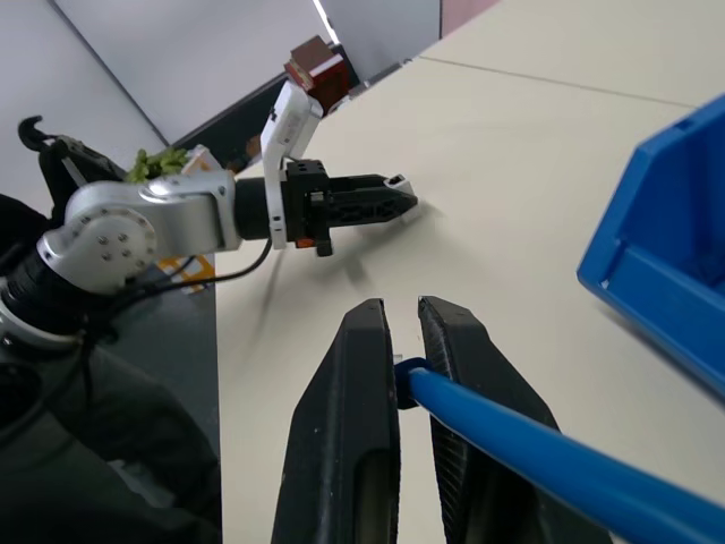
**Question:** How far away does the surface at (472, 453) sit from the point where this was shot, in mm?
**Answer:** Along the camera's viewing axis, the surface at (472, 453) is 62 mm out.

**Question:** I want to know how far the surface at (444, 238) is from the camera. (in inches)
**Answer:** The z-distance from the camera to the surface at (444, 238) is 13.0 in.

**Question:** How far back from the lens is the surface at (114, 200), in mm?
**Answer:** The surface at (114, 200) lies at roughly 287 mm from the camera.

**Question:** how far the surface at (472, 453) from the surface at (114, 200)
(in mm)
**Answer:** The segment joining the surface at (472, 453) and the surface at (114, 200) has a length of 292 mm.

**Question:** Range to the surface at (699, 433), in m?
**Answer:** In camera coordinates, the surface at (699, 433) has a depth of 0.169 m.

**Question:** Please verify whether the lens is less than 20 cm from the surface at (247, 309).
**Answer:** nope

